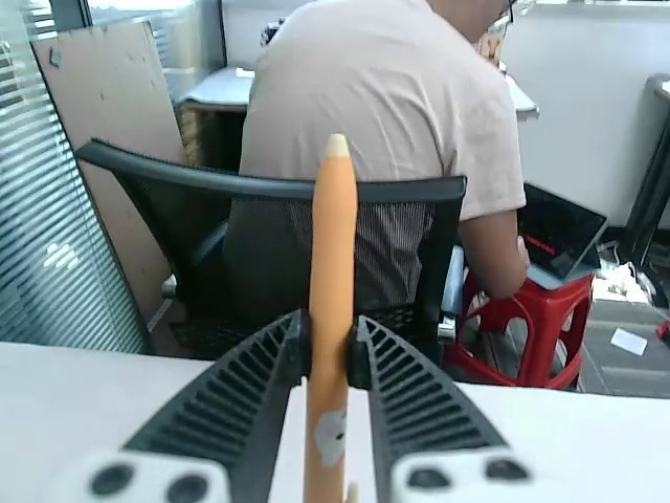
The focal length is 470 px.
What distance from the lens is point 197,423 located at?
0.289ft

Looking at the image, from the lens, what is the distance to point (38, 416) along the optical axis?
464mm

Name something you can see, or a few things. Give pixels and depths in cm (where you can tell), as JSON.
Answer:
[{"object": "black mesh chair", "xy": [263, 241]}, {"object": "orange pencil", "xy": [332, 231], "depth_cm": 13.7}]

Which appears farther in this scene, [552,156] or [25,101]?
[552,156]

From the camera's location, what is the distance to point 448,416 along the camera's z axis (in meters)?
0.09

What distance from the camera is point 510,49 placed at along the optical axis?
198.9cm

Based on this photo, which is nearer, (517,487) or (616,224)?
(517,487)

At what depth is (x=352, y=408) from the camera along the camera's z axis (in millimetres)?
479

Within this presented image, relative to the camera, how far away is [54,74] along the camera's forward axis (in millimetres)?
1051

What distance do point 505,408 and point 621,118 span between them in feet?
6.68

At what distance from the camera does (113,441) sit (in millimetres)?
441

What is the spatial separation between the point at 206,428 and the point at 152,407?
44.2 centimetres

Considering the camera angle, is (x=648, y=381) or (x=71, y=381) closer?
(x=71, y=381)

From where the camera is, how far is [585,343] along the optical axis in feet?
5.56

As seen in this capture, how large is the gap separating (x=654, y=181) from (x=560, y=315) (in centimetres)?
124.4

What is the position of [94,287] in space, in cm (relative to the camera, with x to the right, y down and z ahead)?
(-65.3, 9.3, 123.4)

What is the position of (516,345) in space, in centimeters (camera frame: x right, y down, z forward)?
(57.8, 31.5, 159.7)

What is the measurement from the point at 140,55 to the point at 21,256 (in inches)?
27.85
